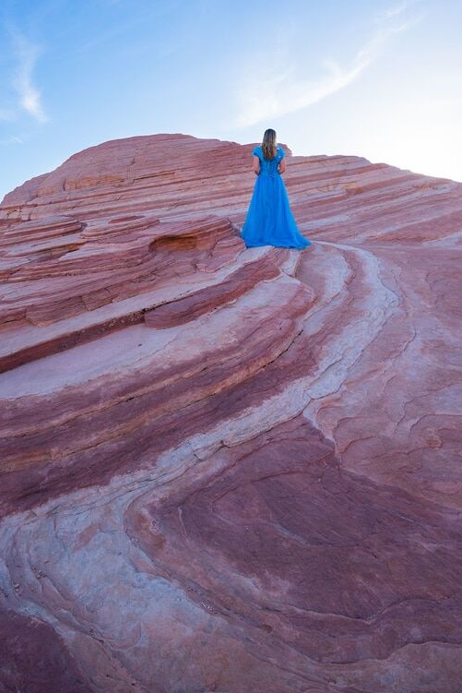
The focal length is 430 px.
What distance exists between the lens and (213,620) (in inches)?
87.1

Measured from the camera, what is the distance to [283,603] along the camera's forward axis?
229cm

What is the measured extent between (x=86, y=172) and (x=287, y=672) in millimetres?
16130

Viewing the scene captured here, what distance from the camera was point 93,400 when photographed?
3636 millimetres

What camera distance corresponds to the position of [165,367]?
395cm

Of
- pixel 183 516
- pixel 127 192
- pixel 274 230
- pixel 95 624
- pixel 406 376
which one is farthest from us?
pixel 127 192

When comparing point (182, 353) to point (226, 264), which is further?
point (226, 264)

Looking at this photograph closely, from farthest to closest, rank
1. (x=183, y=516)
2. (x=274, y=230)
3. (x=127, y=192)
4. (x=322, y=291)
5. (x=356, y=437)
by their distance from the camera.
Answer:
(x=127, y=192), (x=274, y=230), (x=322, y=291), (x=356, y=437), (x=183, y=516)

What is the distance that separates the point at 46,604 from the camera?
2.43 metres

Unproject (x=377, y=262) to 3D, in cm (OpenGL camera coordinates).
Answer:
(239, 137, -706)

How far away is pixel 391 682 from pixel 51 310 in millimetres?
4835

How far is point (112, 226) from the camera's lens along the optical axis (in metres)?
7.24

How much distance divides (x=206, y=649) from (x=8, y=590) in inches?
50.4

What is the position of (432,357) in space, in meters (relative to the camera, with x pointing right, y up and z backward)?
(2.01, -0.11, -4.33)

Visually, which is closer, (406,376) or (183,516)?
(183,516)

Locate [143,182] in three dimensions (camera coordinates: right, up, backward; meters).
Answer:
(-2.84, 5.31, -13.99)

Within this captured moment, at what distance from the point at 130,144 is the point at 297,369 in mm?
15832

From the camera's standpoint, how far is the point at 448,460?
9.99 ft

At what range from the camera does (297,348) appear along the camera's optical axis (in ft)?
15.0

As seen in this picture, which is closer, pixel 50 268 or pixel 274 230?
pixel 50 268

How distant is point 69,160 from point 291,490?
18.5m

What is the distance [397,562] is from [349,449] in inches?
38.7

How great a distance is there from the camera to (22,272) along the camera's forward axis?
6.32 meters
